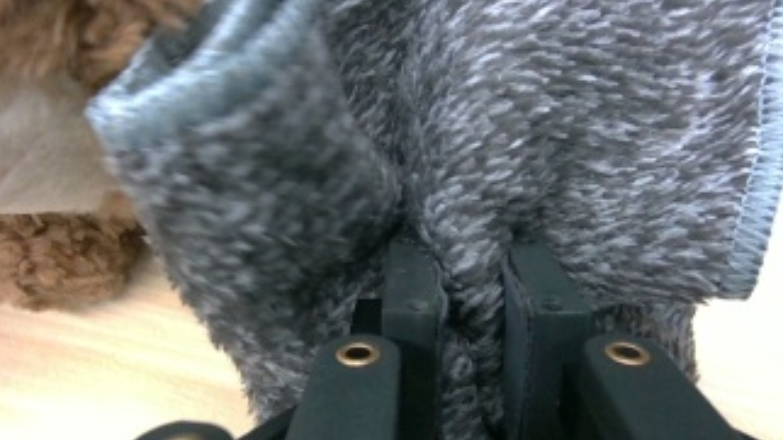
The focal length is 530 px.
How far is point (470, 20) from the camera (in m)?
0.088
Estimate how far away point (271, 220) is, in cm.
7.9
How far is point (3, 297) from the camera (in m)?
0.184
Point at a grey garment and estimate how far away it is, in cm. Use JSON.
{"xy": [485, 96], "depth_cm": 8.6}
